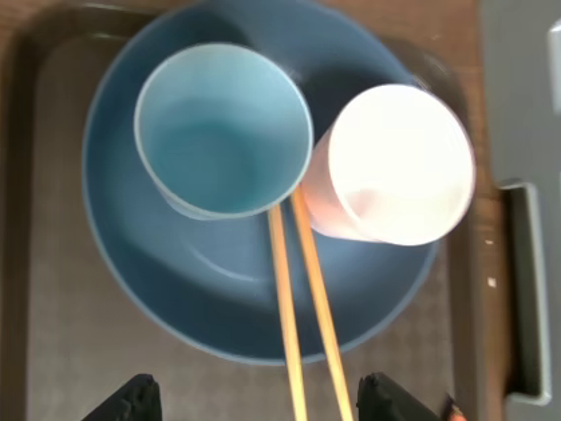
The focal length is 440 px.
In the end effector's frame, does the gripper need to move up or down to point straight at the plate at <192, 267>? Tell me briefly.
Go down.
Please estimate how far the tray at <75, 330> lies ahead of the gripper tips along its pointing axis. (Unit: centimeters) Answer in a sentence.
Only counting the approach direction, the tray at <75, 330> is forward of the fingertip plane by 12.7 cm.
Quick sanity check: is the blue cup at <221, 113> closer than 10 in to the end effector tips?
Yes.
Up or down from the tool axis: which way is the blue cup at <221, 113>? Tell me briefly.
Go up.
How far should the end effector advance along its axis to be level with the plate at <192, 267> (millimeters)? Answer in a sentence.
In the pointing direction, the distance still to close between the jaws and the plate at <192, 267> is 156 mm.
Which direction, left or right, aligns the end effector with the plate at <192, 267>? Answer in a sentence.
In the photo, the plate at <192, 267> is found to the left of the gripper.
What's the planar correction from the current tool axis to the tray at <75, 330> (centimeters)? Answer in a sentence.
It's 10.1 cm left and 8.0 cm down in the gripper's frame.
